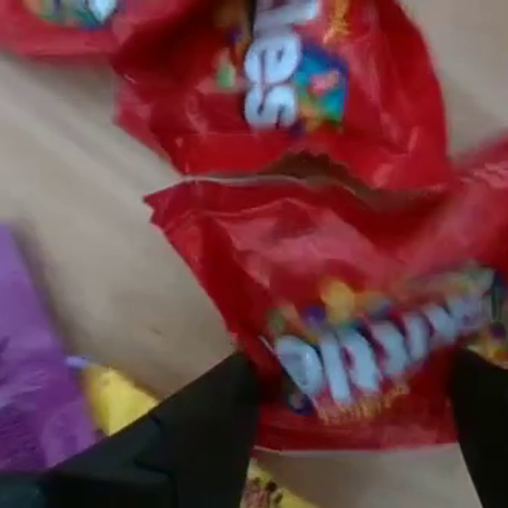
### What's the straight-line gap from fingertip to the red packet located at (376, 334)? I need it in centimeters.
2.6 cm

